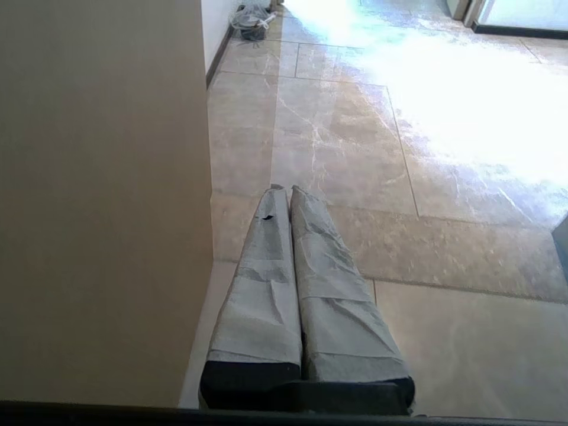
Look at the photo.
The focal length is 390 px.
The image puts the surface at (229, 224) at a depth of 3.5 feet.
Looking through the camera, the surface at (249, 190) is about 3.9 feet away.
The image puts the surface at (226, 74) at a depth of 5.7 feet.
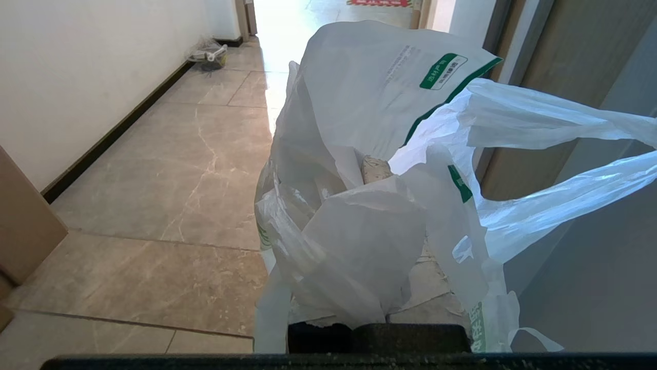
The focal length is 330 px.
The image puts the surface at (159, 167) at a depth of 4.2 feet.
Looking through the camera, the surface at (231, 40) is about 7.2 feet away.
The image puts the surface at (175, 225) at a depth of 3.4 feet.
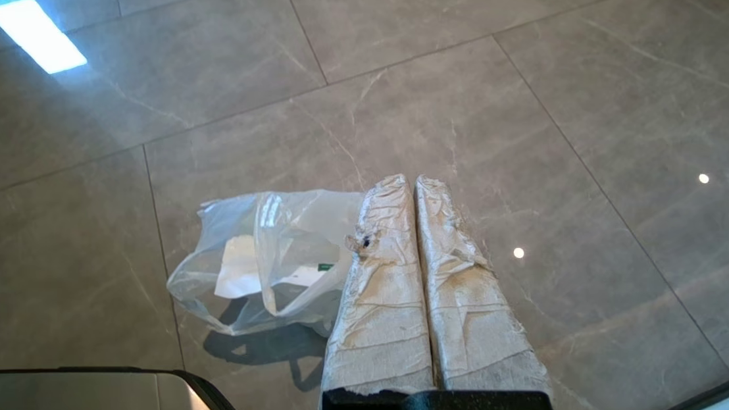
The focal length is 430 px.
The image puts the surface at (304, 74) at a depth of 3.2 feet.
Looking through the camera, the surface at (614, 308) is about 2.4 feet away.
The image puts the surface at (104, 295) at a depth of 2.5 feet.
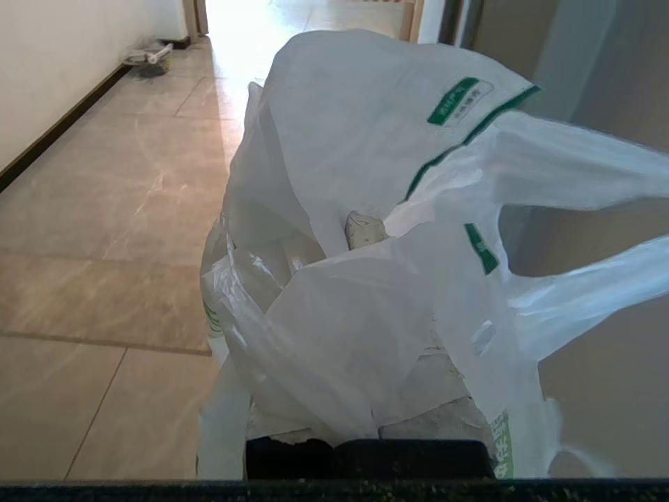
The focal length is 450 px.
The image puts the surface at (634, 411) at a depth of 1.4 feet.
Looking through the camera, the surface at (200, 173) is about 4.8 feet away.
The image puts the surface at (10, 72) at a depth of 4.4 feet.
